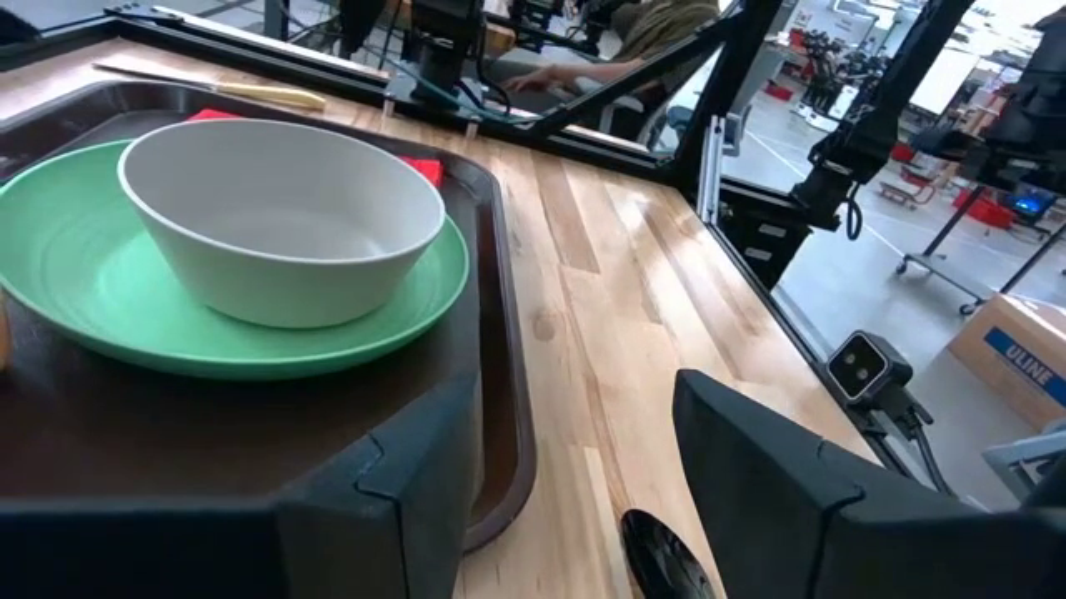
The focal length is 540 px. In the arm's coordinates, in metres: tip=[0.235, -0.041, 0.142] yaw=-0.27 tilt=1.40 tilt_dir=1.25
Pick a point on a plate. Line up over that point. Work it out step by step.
Plate: at (87, 273)
Spot straight below the gripper: below the image
Error right in the image: about -0.232 m
Error up in the image: about 0.180 m
Image right, in the arm's axes = (cos(yaw), sin(yaw)) = (cos(-0.27), sin(-0.27)) = (0.964, -0.267)
Image up, in the arm's axes = (-sin(yaw), cos(yaw)) = (0.267, 0.964)
Move = error right * image right + error up * image up = -0.232 * (0.964, -0.267) + 0.180 * (0.267, 0.964) = (-0.176, 0.235) m
New position = tip + move = (0.235, -0.041) + (-0.176, 0.235) = (0.059, 0.194) m
Distance to move = sqrt((-0.176)^2 + 0.235^2) = 0.294 m
Lined up to begin with (within 0.02 m)? 0.294 >= 0.02, so no
